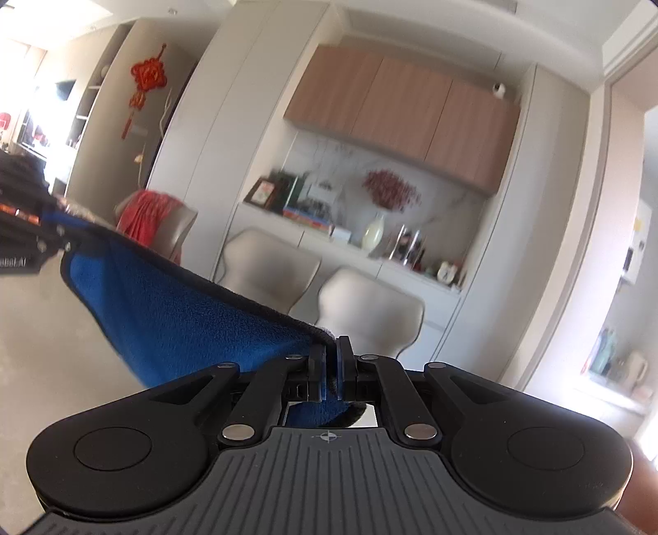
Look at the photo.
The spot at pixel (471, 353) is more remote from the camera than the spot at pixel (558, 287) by 0.25 meters.
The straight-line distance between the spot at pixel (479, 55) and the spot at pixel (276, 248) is 1.66 meters.
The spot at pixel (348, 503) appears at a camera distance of 0.04 meters.
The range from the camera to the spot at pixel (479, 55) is 1.36 meters.
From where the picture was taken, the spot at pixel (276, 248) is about 1.39 meters away.
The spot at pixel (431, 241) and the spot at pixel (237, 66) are 1.61 meters apart.
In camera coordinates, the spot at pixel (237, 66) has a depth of 1.54 meters.
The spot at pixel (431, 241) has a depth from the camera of 1.72 meters.
